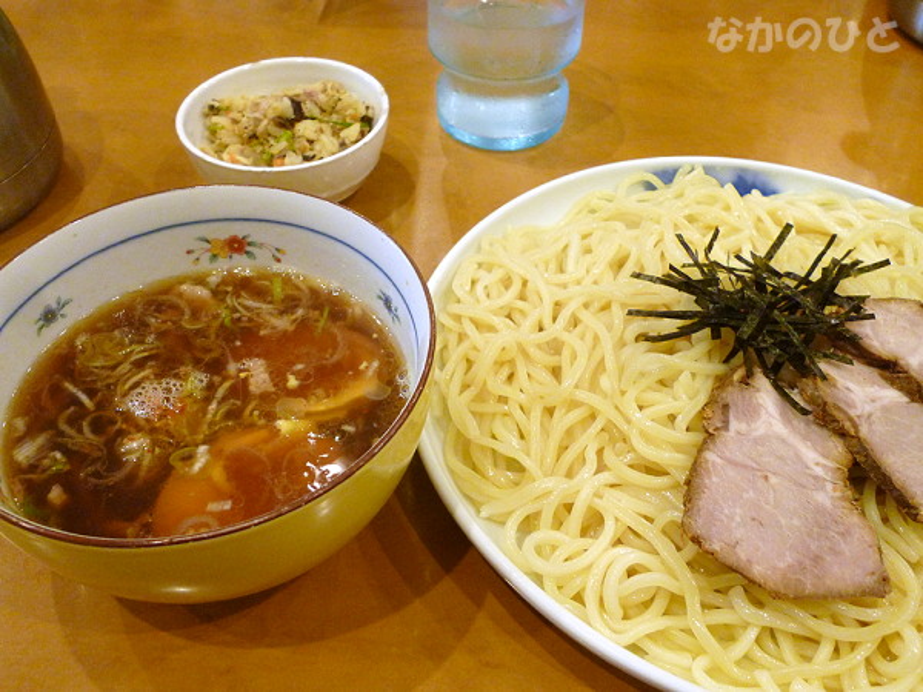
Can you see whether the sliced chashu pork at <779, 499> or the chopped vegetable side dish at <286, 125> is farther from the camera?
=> The chopped vegetable side dish
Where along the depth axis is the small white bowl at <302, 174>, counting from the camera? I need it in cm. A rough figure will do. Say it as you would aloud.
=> Thirty-four centimetres
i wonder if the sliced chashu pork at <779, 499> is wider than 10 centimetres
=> Nope
